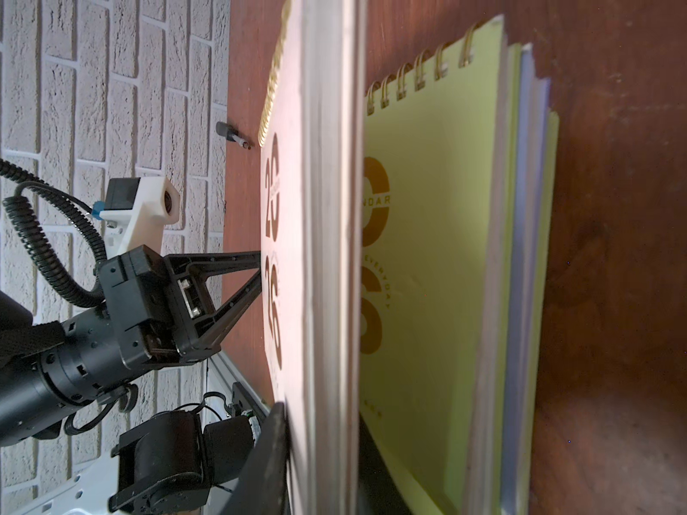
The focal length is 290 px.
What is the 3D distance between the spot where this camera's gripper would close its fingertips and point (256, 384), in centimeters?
31.9

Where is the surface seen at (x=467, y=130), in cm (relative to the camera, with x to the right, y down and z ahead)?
(3.5, -3.4, 8.5)

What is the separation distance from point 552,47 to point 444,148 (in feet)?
0.286

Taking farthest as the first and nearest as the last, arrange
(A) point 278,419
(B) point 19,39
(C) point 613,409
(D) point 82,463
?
(D) point 82,463
(B) point 19,39
(C) point 613,409
(A) point 278,419

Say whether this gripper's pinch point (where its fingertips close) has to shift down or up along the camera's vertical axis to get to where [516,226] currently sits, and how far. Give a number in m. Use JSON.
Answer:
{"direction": "up", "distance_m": 0.058}

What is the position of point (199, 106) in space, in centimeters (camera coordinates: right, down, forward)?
(-31.1, -30.3, 59.0)

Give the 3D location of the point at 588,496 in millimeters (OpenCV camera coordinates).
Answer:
(92, 84, 119)

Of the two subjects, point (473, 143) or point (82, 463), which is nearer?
point (473, 143)

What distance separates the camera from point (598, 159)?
0.118m

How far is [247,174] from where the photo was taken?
43.1 centimetres

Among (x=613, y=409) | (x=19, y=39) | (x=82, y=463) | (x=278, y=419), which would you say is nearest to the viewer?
(x=278, y=419)

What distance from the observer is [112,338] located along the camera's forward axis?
172 millimetres

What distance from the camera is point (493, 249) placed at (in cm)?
8.2

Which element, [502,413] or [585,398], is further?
[585,398]

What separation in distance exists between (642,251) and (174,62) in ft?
2.415

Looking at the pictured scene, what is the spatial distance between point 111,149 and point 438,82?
63.5 cm

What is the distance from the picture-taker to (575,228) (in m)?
0.123

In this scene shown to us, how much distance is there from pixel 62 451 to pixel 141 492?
0.407 meters

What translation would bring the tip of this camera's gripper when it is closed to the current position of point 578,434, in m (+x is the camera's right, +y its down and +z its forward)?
(0.098, 0.015, 0.026)

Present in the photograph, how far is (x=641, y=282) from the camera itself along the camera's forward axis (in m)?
0.109

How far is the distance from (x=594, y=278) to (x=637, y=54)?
7.5cm

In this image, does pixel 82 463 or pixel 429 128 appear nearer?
pixel 429 128

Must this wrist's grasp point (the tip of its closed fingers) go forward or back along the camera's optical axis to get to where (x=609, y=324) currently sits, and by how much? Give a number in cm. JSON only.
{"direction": "forward", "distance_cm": 2.0}

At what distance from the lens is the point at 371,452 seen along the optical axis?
0.071 meters

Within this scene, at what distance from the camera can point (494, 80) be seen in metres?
0.079

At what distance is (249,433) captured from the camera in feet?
1.117

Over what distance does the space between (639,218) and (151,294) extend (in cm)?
23.4
